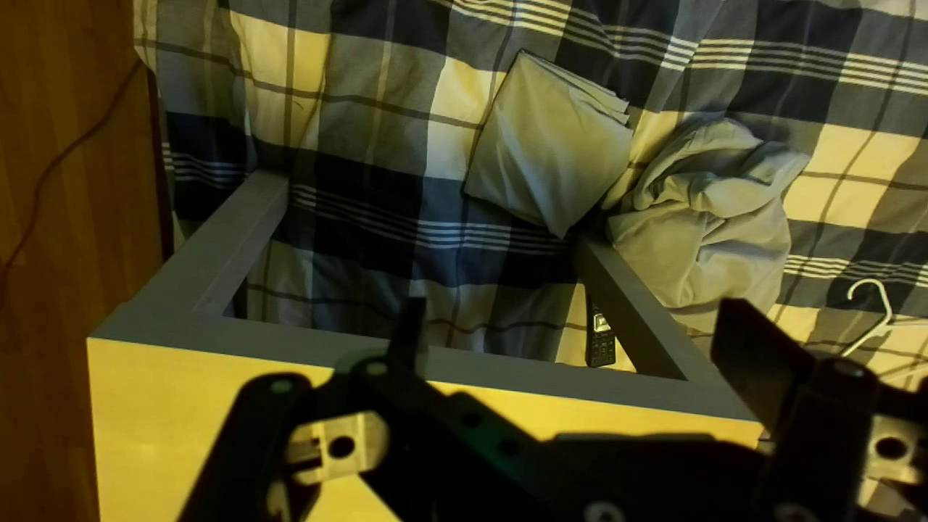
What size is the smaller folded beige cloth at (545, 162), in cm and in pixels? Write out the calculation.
Physical size ≈ 20.1 cm
Endpoints: (519, 217), (585, 80)
Size in pixels = sqrt((585 - 519)^2 + (217 - 80)^2) = 152 px
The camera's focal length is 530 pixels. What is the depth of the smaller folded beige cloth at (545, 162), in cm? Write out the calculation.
Distance = focal length * physical size / size in pixels = 530 * 20.1 / 152 = 70.1 cm
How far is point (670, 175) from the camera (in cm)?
75.2
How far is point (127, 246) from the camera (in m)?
1.509
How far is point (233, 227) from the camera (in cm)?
57.3
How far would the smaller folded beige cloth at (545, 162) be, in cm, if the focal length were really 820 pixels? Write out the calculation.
Distance = focal length * physical size / size in pixels = 820 * 20.1 / 152 = 108.4 cm
